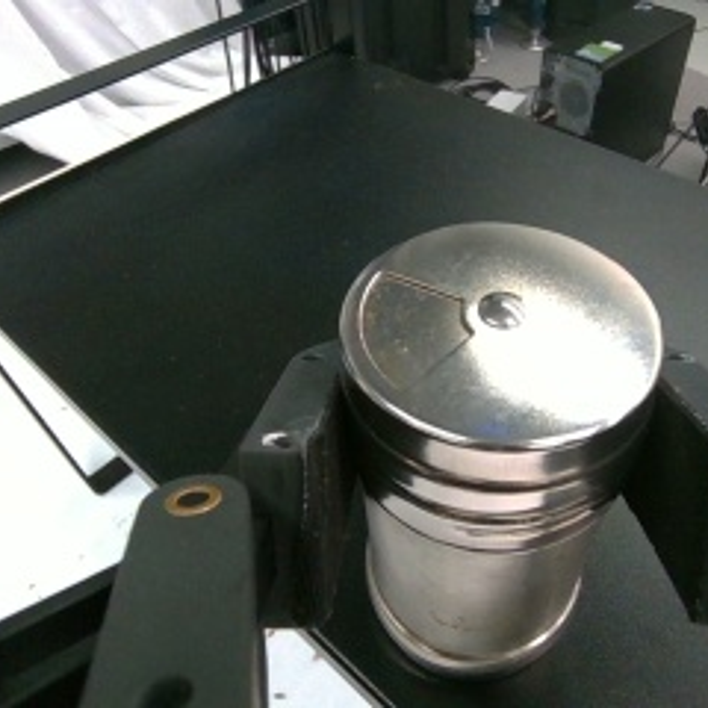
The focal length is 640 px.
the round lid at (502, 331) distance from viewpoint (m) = 0.07
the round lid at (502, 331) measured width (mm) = 35
